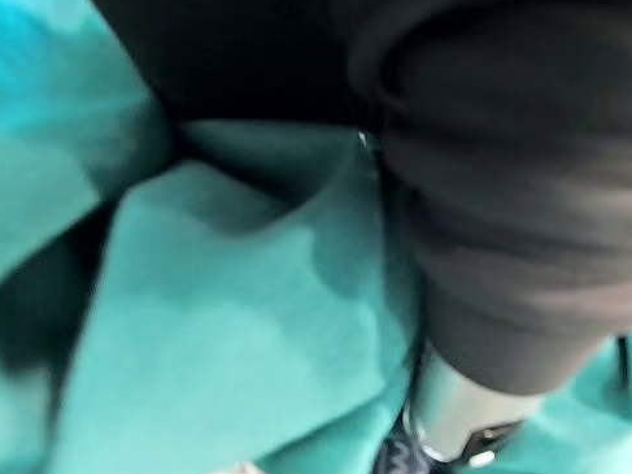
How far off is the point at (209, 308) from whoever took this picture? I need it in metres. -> 0.091 m
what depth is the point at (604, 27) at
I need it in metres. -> 0.076 m
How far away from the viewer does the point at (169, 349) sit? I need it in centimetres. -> 8.9 cm
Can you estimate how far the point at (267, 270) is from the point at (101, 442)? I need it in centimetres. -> 4.9 cm
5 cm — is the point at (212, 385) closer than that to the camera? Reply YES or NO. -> NO
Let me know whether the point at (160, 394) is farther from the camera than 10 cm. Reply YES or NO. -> NO
